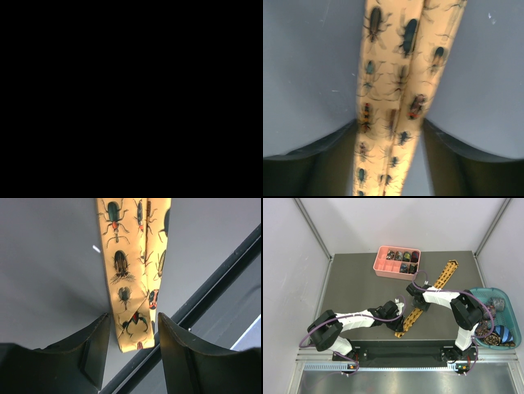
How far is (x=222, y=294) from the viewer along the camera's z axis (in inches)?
8.76

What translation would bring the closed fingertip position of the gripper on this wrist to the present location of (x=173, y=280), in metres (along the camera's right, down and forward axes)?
(0.044, -0.036, 0.028)

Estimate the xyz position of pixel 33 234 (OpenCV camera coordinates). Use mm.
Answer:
(-68, -42, 107)

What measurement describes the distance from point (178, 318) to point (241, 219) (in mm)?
143

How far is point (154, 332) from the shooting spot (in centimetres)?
19.5

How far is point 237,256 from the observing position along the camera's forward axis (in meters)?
0.222

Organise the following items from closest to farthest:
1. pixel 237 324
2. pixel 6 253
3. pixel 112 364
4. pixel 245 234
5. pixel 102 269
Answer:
pixel 6 253 < pixel 102 269 < pixel 112 364 < pixel 245 234 < pixel 237 324

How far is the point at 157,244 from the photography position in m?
0.136

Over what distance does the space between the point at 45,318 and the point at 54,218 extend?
7.8 centimetres

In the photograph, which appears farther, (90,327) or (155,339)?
(155,339)

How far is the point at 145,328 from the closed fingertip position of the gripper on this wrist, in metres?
0.017

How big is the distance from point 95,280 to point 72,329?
5.0cm

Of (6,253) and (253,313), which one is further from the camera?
(253,313)

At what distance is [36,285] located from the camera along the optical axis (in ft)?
0.390

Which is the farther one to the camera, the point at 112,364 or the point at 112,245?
the point at 112,364

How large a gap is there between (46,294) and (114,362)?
0.107 m

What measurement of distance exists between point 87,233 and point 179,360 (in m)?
0.108

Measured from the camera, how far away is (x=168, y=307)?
18.8 centimetres

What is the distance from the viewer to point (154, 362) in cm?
21.5

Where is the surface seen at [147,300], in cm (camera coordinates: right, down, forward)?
(1.3, 0.4, 14.5)

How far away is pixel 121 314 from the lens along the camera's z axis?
0.478 feet

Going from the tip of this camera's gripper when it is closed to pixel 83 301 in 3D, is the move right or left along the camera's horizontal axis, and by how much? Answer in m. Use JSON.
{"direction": "left", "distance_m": 0.044}

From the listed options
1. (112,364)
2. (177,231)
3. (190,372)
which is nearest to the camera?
(190,372)

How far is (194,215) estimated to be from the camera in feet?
0.524

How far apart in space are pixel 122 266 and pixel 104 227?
0.106ft

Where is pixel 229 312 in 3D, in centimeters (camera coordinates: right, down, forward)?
(15.0, 2.6, 24.4)

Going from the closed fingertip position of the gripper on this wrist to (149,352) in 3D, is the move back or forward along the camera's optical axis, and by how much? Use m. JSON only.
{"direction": "forward", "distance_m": 0.057}
